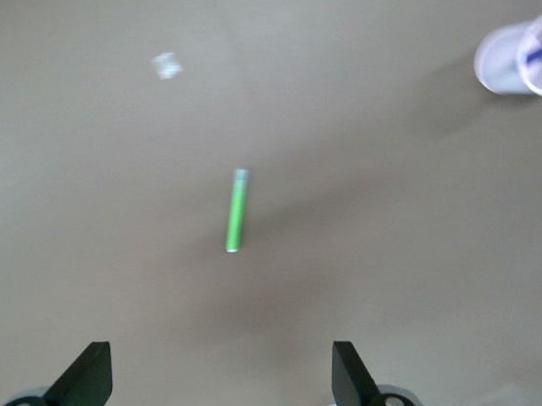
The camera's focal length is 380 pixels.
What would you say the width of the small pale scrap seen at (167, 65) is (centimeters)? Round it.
3
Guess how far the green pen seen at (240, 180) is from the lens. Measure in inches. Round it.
22
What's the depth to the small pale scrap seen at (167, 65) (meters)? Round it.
0.51
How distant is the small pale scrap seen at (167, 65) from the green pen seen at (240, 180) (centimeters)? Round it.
19
